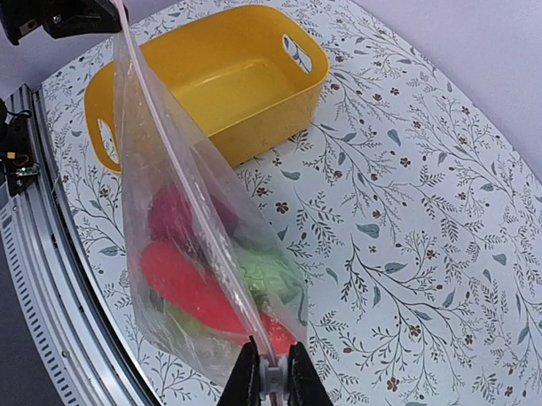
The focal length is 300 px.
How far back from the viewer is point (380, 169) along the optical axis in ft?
1.377

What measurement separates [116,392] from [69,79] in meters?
0.600

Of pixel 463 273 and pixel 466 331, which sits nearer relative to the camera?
pixel 466 331

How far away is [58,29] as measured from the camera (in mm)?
152

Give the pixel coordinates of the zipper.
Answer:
(191,197)

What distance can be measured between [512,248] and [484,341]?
0.154 metres

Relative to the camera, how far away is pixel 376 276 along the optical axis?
366 millimetres

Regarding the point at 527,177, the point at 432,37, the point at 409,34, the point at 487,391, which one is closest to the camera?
the point at 487,391

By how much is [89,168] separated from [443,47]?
681 millimetres

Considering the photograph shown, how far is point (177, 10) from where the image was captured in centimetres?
57.7

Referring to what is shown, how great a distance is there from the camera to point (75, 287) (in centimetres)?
36.3

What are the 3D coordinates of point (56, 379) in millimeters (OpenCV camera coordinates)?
(-313, 259, 311)

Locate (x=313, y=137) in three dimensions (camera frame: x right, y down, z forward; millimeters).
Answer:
(63, -97, 439)

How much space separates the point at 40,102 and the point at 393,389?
2.729 ft

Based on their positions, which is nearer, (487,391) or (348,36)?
(487,391)

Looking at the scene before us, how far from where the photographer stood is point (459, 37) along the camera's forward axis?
16.64 inches

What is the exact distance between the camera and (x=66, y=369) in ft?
1.043

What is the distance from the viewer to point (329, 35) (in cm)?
52.7
